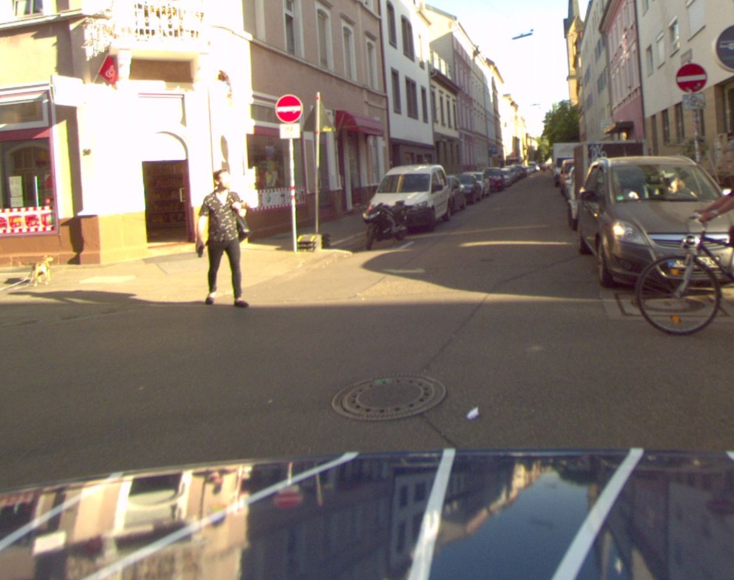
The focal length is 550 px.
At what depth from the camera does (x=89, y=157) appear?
38.9ft

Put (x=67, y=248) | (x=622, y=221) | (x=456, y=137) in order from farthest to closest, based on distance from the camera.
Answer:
(x=456, y=137) > (x=67, y=248) > (x=622, y=221)

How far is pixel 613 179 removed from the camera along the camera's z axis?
22.7 feet

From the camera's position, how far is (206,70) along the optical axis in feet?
38.3

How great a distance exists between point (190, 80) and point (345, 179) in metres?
8.85

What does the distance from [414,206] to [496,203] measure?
395 inches

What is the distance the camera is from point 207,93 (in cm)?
1249

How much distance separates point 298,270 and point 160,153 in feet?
14.0

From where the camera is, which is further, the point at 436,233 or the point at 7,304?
the point at 436,233

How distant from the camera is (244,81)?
13532 millimetres

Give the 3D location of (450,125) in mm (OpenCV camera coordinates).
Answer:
(5794, -11281, 36855)

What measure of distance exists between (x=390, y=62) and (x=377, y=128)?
6.29 meters

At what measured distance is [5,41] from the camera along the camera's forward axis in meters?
12.0

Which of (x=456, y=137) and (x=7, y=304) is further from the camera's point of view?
(x=456, y=137)

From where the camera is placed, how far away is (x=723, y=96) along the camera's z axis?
1313 centimetres

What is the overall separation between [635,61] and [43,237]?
26.0 m

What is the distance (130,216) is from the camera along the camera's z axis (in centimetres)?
1235

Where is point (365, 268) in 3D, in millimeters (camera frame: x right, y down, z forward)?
(30, -428, 10596)

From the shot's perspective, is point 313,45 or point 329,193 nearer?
point 313,45

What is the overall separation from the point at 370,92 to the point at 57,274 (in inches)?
562

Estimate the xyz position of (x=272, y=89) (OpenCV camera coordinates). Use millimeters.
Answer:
(-2526, -5418, 14838)

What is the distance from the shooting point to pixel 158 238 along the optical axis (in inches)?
633

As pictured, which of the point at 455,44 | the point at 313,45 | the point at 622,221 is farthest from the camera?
the point at 455,44
